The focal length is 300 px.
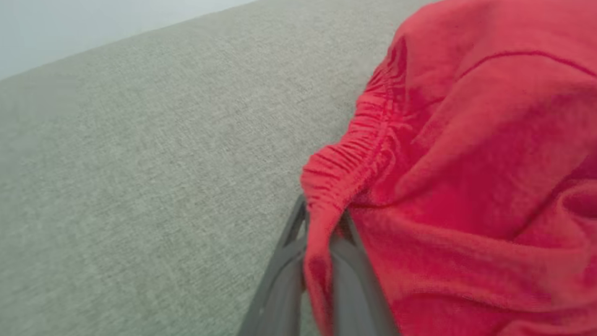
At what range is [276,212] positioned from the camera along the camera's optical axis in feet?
0.43

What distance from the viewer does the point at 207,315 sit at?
103 mm

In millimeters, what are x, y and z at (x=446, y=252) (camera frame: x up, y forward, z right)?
(-27, 94, 48)

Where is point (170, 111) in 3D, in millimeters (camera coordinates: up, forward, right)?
(31, 173, -71)

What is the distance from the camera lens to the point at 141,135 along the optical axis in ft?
0.53

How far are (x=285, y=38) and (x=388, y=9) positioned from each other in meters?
0.11

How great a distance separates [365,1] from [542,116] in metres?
0.24

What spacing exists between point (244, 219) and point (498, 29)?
0.12 meters

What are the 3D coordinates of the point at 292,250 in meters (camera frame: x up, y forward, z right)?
(-0.022, 0.081, -0.002)

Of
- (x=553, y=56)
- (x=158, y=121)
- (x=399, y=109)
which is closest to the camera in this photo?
(x=553, y=56)

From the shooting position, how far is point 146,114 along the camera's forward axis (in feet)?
0.56

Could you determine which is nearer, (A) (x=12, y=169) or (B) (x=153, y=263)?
(B) (x=153, y=263)

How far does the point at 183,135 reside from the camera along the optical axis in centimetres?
16.0

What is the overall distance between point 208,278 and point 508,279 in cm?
10.2

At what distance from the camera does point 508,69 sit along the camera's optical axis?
3.72 inches

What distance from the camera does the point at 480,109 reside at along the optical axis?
9.6 cm

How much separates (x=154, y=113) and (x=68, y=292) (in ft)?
0.33

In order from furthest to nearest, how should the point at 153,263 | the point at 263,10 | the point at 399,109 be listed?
the point at 263,10 → the point at 399,109 → the point at 153,263

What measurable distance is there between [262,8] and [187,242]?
0.23 meters

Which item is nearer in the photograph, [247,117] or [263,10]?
[247,117]

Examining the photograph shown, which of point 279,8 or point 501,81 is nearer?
point 501,81

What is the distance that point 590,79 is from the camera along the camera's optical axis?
8.3cm

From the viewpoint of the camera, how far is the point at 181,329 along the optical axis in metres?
0.10
